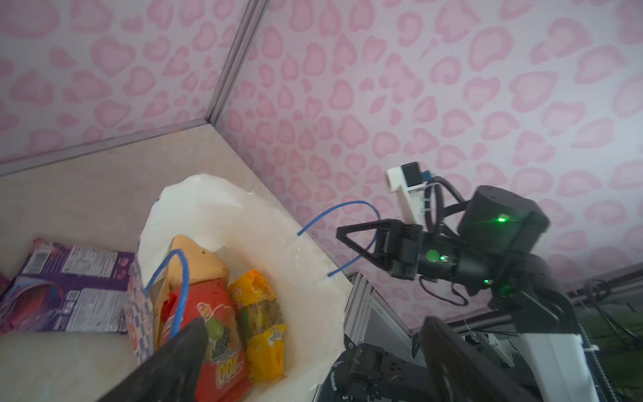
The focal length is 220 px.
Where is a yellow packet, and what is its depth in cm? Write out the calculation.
Location: (260, 314)
Edges: (241, 330), (283, 320)
Span in the image = sqrt((283 - 241)^2 + (330 - 320)^2) = 43 px
True span: about 7.9 cm
Depth = focal length * true span / span in the image = 220 * 7.9 / 43 = 40.4 cm
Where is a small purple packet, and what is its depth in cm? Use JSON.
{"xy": [65, 292], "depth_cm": 33.7}
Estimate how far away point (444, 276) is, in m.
0.29
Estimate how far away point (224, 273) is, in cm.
46.6
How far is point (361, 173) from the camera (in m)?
0.67
